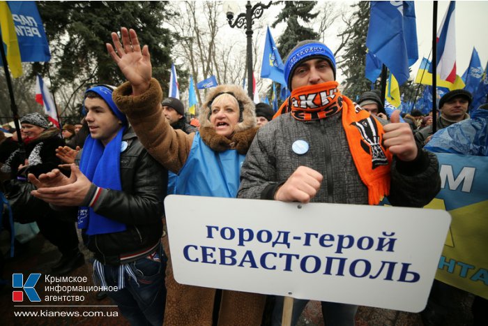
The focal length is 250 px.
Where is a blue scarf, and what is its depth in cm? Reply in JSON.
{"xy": [103, 178], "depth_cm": 108.6}
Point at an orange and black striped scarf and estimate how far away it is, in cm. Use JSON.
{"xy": [354, 130], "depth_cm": 86.6}
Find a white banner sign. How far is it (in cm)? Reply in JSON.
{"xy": [307, 249], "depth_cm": 71.0}
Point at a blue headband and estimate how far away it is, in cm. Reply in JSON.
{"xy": [305, 54], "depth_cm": 95.8}
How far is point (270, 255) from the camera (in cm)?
73.1
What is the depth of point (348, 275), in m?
0.72
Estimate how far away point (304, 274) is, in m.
0.74
